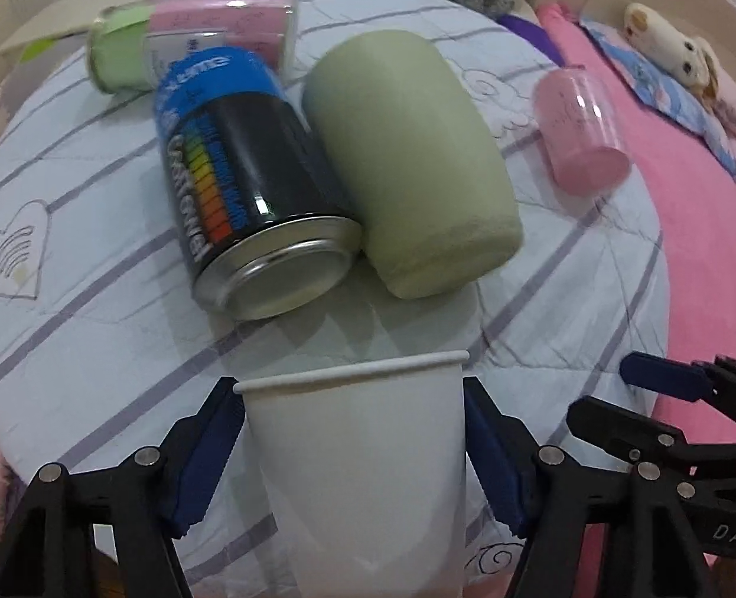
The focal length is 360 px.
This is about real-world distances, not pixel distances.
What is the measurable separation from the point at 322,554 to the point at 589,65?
1.026 metres

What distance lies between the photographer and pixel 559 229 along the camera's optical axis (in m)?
0.193

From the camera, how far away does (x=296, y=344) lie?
14.6 cm

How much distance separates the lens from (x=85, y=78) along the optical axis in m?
0.185

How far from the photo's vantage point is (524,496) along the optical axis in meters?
0.067

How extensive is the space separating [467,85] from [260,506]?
0.294m

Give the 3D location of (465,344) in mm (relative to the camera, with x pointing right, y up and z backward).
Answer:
(44, -20, -159)

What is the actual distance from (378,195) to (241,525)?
5.29 inches

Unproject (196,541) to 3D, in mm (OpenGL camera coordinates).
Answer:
(-65, -96, -108)

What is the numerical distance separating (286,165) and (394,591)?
13.4 centimetres

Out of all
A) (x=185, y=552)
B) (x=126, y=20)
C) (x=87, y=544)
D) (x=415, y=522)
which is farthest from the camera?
(x=126, y=20)

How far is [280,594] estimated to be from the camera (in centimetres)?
10.8

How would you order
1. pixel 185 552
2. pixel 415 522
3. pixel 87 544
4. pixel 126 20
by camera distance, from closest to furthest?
pixel 87 544 → pixel 415 522 → pixel 185 552 → pixel 126 20

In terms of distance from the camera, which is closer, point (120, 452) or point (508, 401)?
point (120, 452)

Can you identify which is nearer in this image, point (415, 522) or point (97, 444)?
point (415, 522)

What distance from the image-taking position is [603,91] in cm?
17.4

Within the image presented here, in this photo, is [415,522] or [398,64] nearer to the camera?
[415,522]

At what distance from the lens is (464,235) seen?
0.115m

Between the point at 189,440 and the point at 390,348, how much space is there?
93 mm

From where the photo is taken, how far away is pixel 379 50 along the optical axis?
125mm

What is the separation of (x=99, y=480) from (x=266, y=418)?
0.048 metres

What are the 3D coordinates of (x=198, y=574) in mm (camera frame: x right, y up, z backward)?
(-66, -113, -104)

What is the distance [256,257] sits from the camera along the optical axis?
0.333 ft
